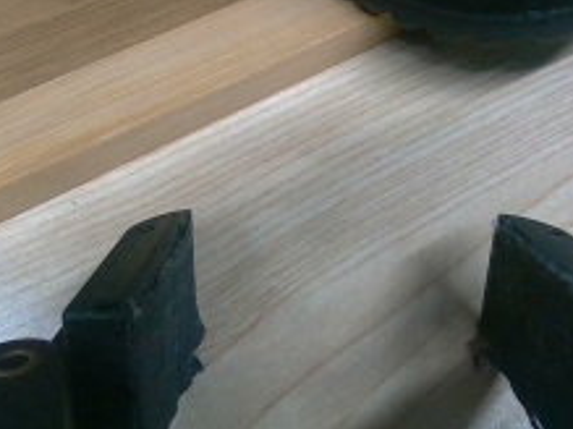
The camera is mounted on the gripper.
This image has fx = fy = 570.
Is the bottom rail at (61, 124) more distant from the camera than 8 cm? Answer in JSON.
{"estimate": true}
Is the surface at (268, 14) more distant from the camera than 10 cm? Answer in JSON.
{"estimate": true}
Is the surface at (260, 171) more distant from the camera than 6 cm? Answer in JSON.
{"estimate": true}
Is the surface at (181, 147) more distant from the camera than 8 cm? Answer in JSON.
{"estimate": true}
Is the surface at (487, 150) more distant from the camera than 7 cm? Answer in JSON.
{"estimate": true}
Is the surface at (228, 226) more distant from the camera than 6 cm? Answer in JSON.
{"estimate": true}
